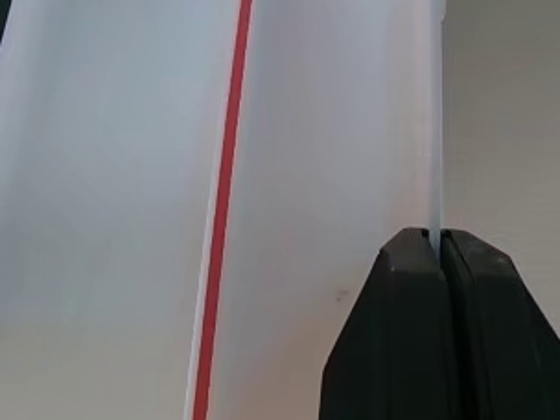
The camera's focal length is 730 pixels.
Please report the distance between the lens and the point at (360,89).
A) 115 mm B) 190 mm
B

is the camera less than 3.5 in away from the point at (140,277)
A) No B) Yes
A

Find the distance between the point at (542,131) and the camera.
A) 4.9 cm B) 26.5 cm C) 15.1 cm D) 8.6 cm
C

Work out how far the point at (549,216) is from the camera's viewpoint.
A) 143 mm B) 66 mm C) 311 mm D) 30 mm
A

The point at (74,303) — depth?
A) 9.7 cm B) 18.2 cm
B

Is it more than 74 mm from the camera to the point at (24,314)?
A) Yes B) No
A

